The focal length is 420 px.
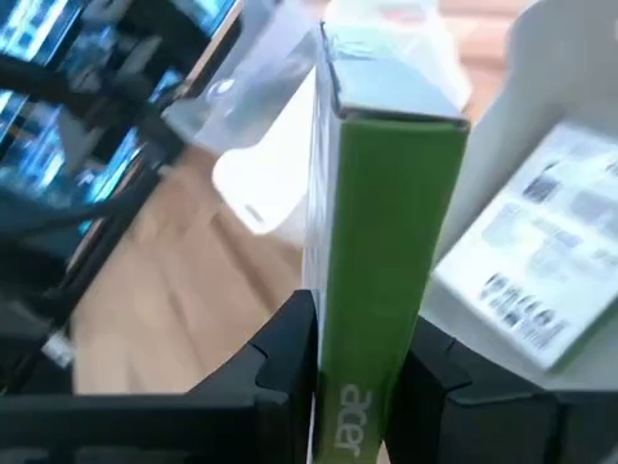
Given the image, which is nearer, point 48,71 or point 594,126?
point 594,126

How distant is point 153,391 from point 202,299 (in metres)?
0.110

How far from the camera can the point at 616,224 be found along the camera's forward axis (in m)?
0.206

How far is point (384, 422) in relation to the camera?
7.8 centimetres

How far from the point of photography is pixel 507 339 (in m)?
0.226

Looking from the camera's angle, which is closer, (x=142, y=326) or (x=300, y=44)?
(x=300, y=44)

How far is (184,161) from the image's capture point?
647 millimetres

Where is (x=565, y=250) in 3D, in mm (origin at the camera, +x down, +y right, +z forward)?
(10, 132, 214)

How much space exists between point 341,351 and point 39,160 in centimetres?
399.7

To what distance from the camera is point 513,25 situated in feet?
0.702

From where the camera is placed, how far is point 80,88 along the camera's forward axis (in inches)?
22.04

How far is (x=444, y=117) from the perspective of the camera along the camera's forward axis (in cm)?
5.1

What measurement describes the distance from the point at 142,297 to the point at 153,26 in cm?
60.8

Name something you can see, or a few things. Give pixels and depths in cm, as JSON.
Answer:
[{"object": "printed card", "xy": [580, 259], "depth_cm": 20.8}]

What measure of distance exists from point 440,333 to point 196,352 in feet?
1.258

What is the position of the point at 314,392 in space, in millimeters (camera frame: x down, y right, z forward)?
(31, 1, 80)

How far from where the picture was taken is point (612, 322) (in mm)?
200

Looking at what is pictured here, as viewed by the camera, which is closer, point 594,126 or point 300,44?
point 594,126
